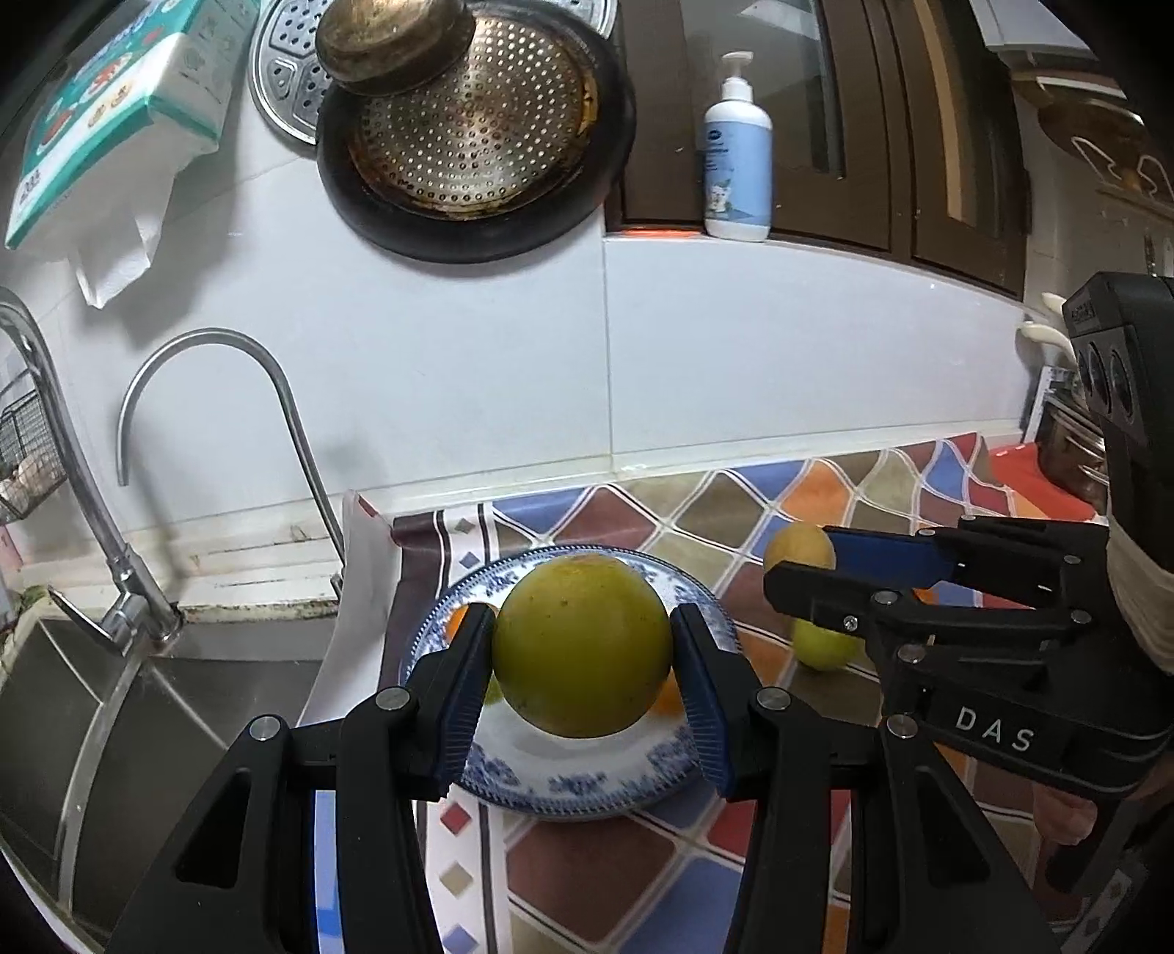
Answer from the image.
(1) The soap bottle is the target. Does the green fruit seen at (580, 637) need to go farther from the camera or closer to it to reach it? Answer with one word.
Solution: farther
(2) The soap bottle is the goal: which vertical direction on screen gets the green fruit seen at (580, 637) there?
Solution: up
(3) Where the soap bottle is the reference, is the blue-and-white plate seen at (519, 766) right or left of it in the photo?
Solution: left
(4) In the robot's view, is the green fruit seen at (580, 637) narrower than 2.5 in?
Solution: Yes.
